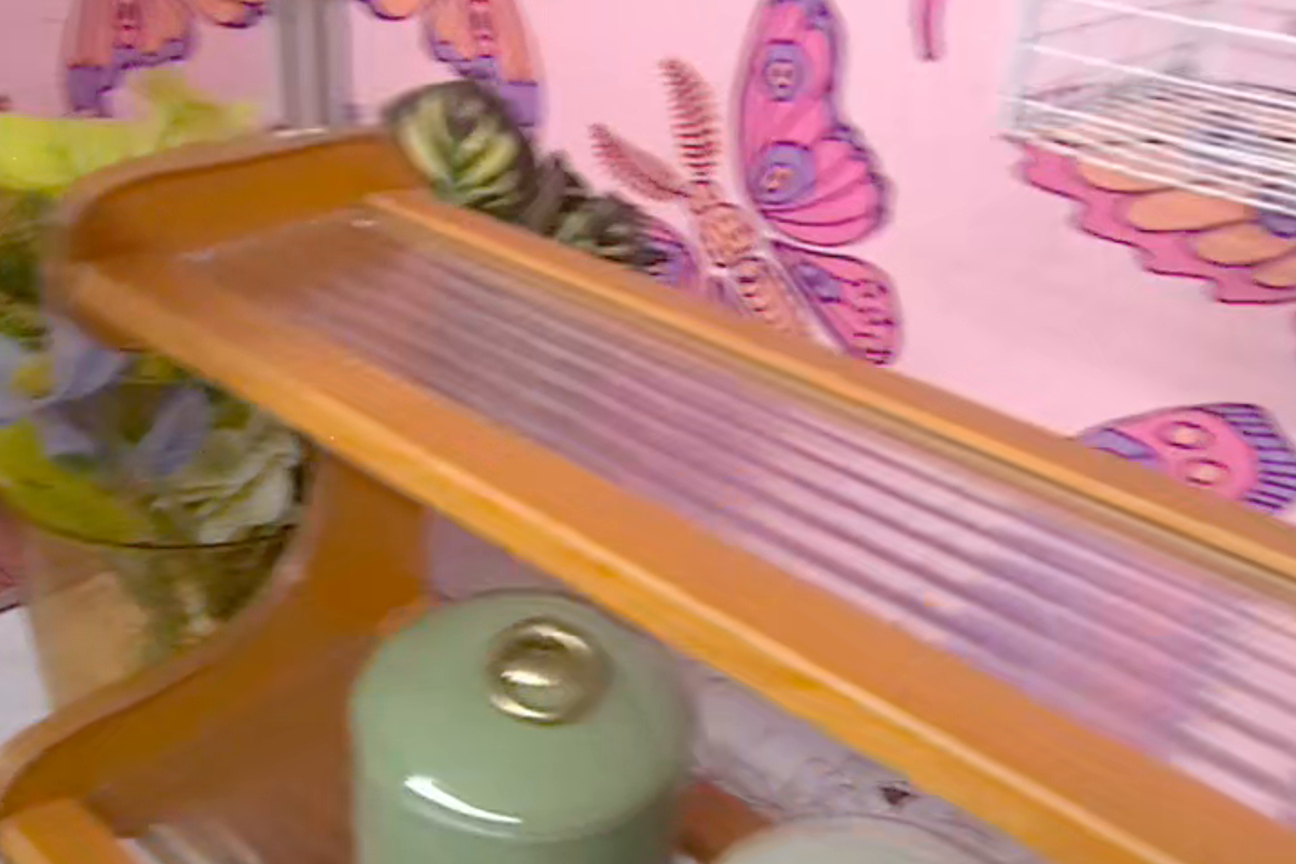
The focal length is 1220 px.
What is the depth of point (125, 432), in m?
0.405
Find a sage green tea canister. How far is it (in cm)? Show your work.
Location: (515, 703)
Edges: (354, 829), (675, 829)
Span in the image = 675 - 354 = 321 px
Physical span ≈ 6.9 cm
Depth = focal length * physical span / span in the image = 1220 * 6.9 / 321 = 26.2 cm
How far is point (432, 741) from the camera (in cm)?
25.3
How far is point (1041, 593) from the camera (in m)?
0.213
